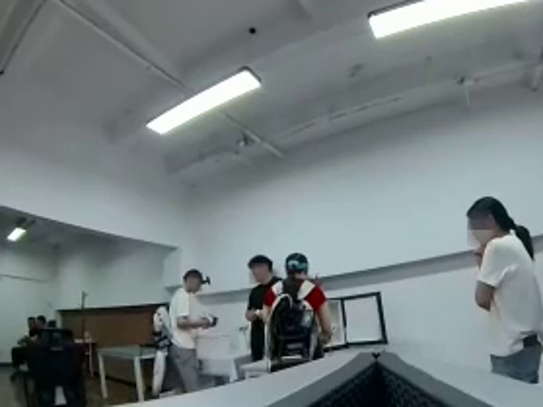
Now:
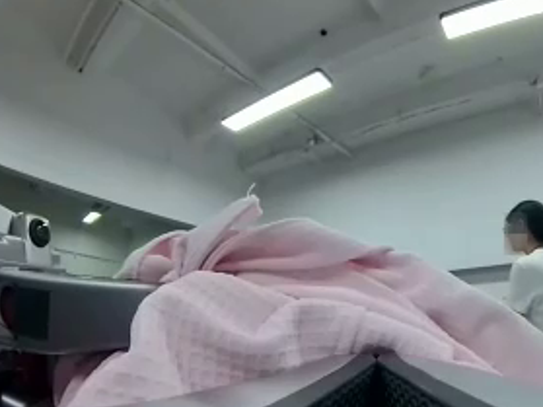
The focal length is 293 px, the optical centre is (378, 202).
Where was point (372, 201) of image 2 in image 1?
[307, 202]
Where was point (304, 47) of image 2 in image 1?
[232, 46]
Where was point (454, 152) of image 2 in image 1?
[386, 150]
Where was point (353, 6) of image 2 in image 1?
[282, 5]
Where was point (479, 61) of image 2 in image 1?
[409, 60]
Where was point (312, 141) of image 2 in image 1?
[242, 142]
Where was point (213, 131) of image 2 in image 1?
[138, 135]
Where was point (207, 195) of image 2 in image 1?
[135, 203]
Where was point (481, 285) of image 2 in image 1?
[425, 277]
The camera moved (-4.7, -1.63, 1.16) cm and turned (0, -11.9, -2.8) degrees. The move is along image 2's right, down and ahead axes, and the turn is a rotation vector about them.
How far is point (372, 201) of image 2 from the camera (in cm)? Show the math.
Same point in image 1: (307, 202)
Lens distortion: small
Without the rotation = (307, 202) rotated by (0, 11.9, 2.8) degrees = (369, 200)
Parallax in x = 369 − 372 = -3 px, too small to triangulate
Estimated depth ≈ 327.5 cm
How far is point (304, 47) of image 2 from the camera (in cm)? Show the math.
Same point in image 1: (232, 46)
Lens distortion: too large to triangulate
Estimated depth ≈ 246.9 cm
